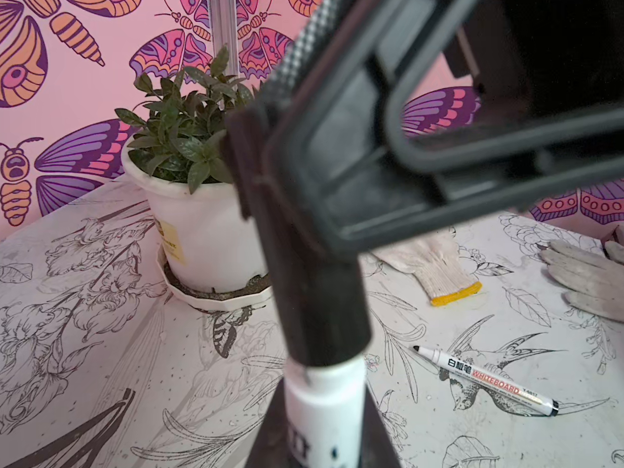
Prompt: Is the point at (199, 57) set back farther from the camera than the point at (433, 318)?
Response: Yes.

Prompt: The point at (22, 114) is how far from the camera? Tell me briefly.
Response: Estimated at 16.4 inches.

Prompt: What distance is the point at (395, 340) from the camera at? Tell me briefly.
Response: Maybe 14.2 inches.

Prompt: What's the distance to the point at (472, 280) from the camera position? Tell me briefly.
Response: 16.3 inches or so.

